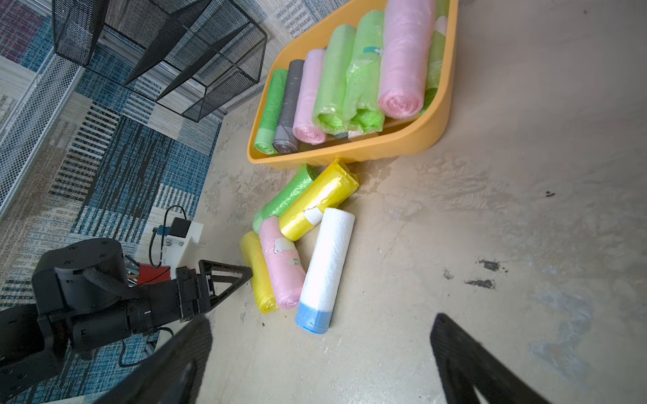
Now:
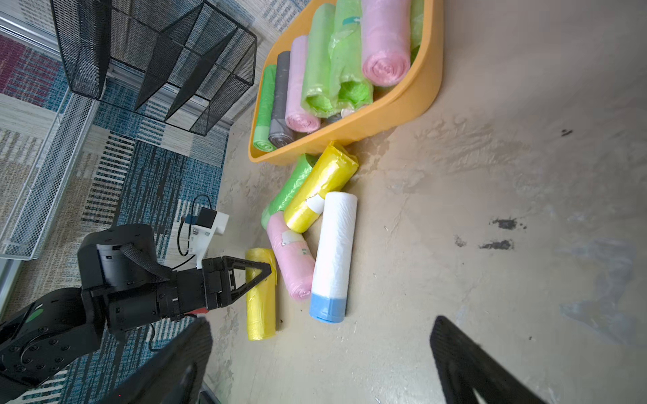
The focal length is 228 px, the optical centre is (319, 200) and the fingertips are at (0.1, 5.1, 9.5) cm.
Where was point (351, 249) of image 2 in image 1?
[343, 265]
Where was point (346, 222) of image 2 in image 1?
[342, 240]
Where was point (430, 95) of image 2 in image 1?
[436, 134]
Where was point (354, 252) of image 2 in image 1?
[345, 268]
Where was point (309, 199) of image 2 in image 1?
[308, 210]
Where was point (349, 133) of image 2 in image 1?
[355, 155]
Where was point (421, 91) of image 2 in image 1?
[429, 131]
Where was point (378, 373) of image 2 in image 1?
[358, 386]
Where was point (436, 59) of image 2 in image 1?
[446, 104]
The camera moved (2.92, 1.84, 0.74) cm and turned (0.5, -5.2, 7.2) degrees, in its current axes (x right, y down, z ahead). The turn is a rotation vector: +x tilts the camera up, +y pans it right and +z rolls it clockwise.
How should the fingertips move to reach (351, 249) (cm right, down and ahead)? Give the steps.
In image 1: (343, 265)
Lens distortion: small
With the camera's turn undone = (343, 265) rotated by (-0.5, 5.2, -7.2) degrees = (373, 263)
Shift in x = 373 − 351 = 22 px
Pixels from centre = 373 − 319 = 54 px
Depth = (focal length × move right − pixels from centre × move ahead) / shift = (228 × 2.92 − 54 × 0.74) / 22 = (665.76 − 39.96) / 22 = 625.8 / 22 = 28.4 cm
Right of the camera ≈ 4.1 cm
Down from the camera ≈ 5.8 cm
From the fingertips = (right, down, depth) − fingertips = (4.1, 5.8, 28.4) − (0.1, 5.1, 9.5) = (4.0, 0.7, 18.9) cm
Between the fingers? no
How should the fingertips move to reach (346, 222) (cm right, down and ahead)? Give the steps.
In image 1: (342, 240)
Lens distortion: small
With the camera's turn undone = (342, 240) rotated by (-0.5, 5.2, -7.2) degrees = (368, 238)
Shift in x = 368 − 346 = 22 px
Pixels from centre = 368 − 319 = 49 px
Depth = (focal length × move right − pixels from centre × move ahead) / shift = (228 × 2.92 − 49 × 0.74) / 22 = (665.76 − 36.26) / 22 = 629.5 / 22 = 28.6 cm
Right of the camera ≈ 3.4 cm
Down from the camera ≈ 2.6 cm
From the fingertips = (right, down, depth) − fingertips = (3.4, 2.6, 28.6) − (0.1, 5.1, 9.5) = (3.3, -2.5, 19.1) cm
Between the fingers? no
